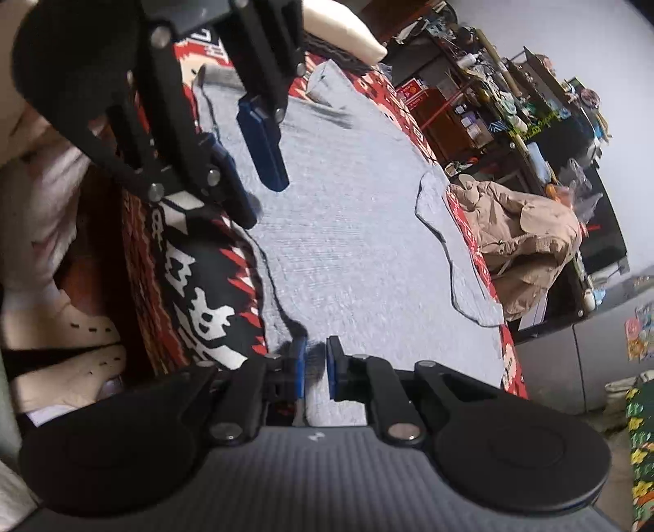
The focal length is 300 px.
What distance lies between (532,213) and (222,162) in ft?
3.59

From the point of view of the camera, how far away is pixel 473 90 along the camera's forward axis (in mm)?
1500

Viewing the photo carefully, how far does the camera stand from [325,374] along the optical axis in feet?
0.59

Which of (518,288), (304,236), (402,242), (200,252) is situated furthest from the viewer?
(518,288)

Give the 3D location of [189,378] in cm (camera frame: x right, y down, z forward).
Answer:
(-3.5, 3.0, 7.6)

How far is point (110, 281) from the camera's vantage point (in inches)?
19.42

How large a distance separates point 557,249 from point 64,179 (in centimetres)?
118.7

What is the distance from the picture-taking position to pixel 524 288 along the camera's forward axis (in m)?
0.97

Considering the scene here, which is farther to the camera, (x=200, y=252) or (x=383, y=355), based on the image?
(x=383, y=355)

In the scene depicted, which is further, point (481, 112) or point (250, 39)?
point (481, 112)

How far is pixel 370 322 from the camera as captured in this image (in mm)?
229

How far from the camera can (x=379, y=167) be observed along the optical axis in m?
0.35

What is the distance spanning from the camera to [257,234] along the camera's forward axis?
18.7cm

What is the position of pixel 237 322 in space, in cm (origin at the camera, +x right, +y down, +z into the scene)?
(-4.2, 2.8, 15.9)

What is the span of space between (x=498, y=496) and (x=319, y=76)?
0.43 meters

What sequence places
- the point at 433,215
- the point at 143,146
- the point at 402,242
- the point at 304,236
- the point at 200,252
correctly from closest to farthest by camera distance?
the point at 143,146
the point at 200,252
the point at 304,236
the point at 402,242
the point at 433,215

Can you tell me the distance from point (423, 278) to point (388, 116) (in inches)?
12.90

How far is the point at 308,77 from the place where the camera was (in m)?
0.34

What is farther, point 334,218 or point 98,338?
point 98,338

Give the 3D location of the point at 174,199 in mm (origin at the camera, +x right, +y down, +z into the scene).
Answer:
(-85, -42, 167)

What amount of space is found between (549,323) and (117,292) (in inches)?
69.30

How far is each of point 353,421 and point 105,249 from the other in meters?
0.57

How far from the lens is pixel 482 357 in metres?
0.36
